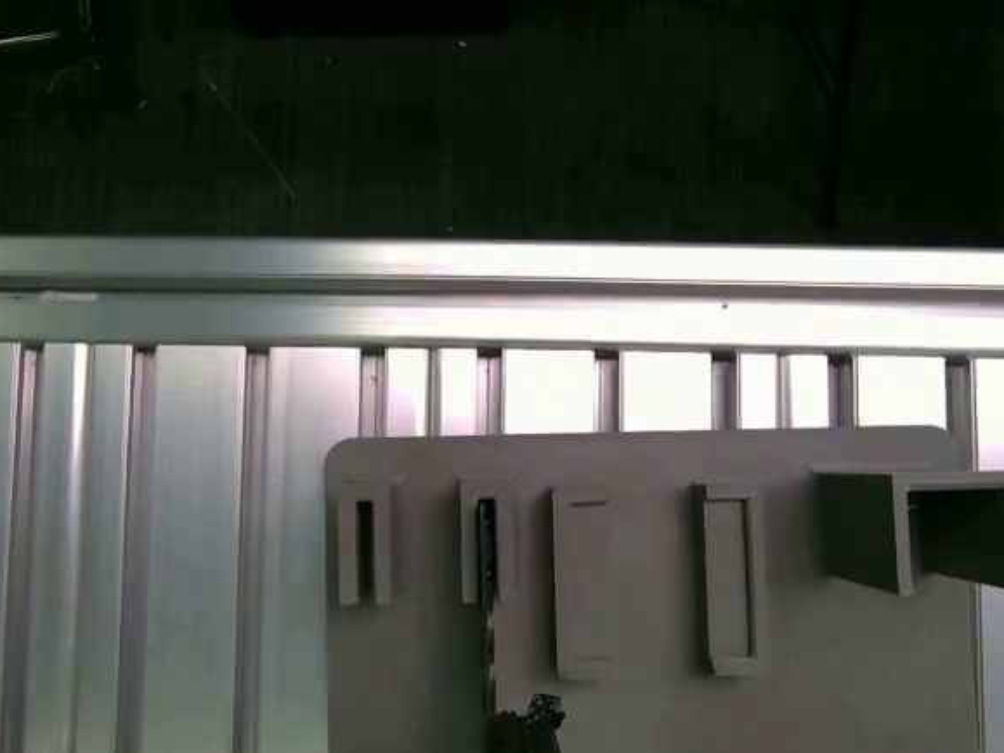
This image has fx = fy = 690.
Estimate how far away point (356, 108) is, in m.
1.049
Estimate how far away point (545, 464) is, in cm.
22.3
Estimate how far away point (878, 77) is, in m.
1.035
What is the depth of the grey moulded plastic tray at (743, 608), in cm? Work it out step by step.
Actual span ≈ 21.3 cm
Opposite edges: (330, 635), (977, 627)
Apparent span = √((977 − 330)² + (635 − 627)²) = 647 px
Distance from the camera = focal length × actual span / apparent span = 690 × 21.3 / 647 = 22.7 cm
